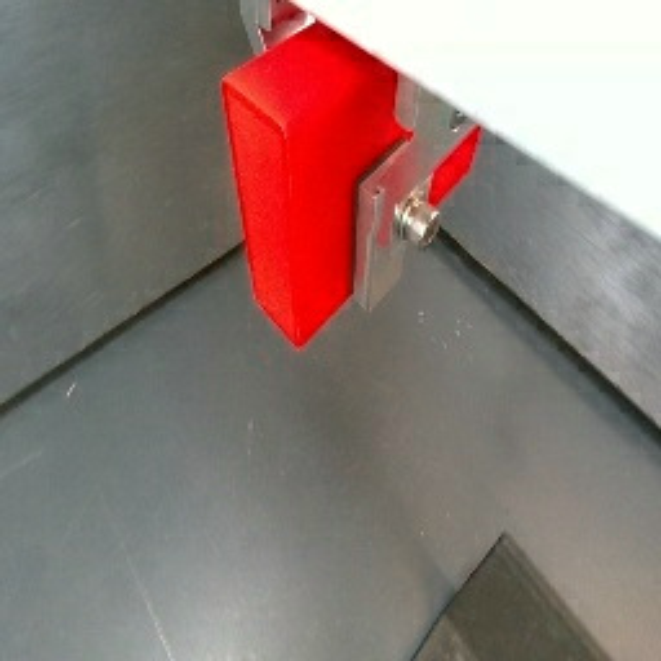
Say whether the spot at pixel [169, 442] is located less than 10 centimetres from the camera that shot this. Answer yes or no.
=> No
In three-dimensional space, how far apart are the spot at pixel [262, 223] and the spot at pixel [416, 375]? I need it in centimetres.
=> 16.0 centimetres
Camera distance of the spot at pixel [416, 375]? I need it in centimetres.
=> 24.7 centimetres
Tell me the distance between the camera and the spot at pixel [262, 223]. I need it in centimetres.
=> 11.1 centimetres
